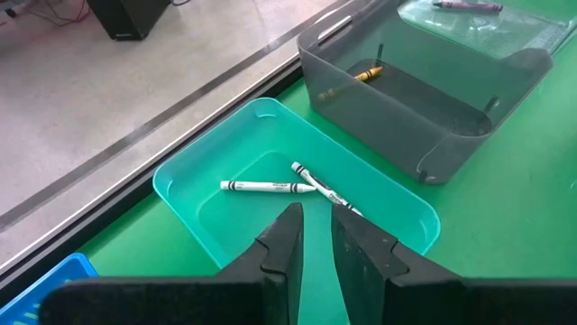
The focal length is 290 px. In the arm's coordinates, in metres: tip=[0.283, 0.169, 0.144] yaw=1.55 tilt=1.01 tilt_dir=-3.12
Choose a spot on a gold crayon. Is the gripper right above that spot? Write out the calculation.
Gold crayon: at (371, 72)
Where the gripper would land: (319, 305)
Offset right in the image ≈ 0.079 m
Offset up in the image ≈ 0.253 m
Image right, in the arm's axes = (cos(yaw), sin(yaw)) = (cos(1.55), sin(1.55)) = (0.021, 1.000)
Image up, in the arm's axes = (-sin(yaw), cos(yaw)) = (-1.000, 0.021)
Move = offset right × image right + offset up × image up = 0.079 × (0.021, 1.000) + 0.253 × (-1.000, 0.021) = (-0.251, 0.084) m
Goal = tip + move = (0.283, 0.169) + (-0.251, 0.084) = (0.032, 0.253) m
Distance to move = √((-0.251)² + 0.084²) = 0.265 m
Lined up (within 0.02 m)? 0.265 ≥ 0.02, so no
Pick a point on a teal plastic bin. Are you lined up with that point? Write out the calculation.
Teal plastic bin: at (247, 150)
Where the gripper would land: (319, 305)
Offset right in the image ≈ -0.064 m
Offset up in the image ≈ 0.140 m
Image right, in the arm's axes = (cos(yaw), sin(yaw)) = (cos(1.55), sin(1.55)) = (0.021, 1.000)
Image up, in the arm's axes = (-sin(yaw), cos(yaw)) = (-1.000, 0.021)
Move = offset right × image right + offset up × image up = -0.064 × (0.021, 1.000) + 0.140 × (-1.000, 0.021) = (-0.141, -0.061) m
Goal = tip + move = (0.283, 0.169) + (-0.141, -0.061) = (0.142, 0.108) m
Distance to move = √((-0.141)² + (-0.061)²) = 0.154 m
Lined up (within 0.02 m)? 0.154 ≥ 0.02, so no
